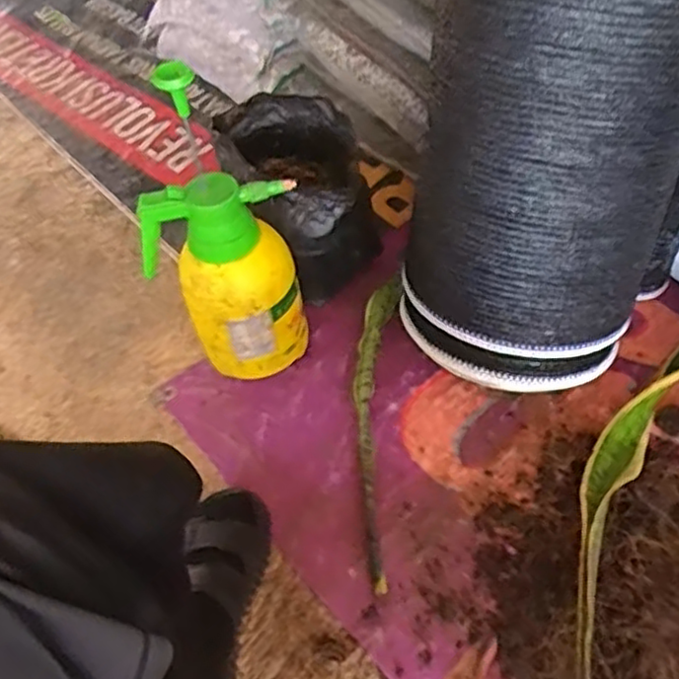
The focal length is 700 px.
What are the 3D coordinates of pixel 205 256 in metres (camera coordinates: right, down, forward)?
(-0.137, -0.085, 0.721)

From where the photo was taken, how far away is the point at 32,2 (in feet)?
4.358

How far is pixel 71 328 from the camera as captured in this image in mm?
938

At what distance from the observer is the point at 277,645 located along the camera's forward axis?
0.699 m

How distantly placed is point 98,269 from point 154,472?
0.552 m

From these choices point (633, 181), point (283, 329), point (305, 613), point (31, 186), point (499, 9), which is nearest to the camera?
point (499, 9)

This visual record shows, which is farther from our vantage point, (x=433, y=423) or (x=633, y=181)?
(x=433, y=423)

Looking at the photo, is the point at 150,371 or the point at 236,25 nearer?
the point at 150,371

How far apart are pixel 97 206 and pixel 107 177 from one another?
0.055m

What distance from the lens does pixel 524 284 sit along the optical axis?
672 mm

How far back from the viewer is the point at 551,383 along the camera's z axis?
2.465 feet

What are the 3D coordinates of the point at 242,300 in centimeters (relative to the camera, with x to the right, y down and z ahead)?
(-10.2, -4.1, 74.3)

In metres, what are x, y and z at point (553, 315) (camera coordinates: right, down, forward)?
(0.211, -0.024, 0.685)

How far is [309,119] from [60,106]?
52.5cm

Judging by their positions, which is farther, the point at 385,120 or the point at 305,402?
the point at 385,120

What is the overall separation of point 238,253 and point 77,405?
0.325 m

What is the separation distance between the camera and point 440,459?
2.613 ft

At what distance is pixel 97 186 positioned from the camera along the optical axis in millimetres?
1091

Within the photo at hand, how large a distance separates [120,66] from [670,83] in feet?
3.248

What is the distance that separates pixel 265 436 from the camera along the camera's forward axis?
825mm

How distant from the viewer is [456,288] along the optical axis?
2.335 ft

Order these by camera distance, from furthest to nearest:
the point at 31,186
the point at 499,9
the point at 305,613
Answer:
the point at 31,186 → the point at 305,613 → the point at 499,9

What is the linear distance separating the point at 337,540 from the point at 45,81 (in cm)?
95.3
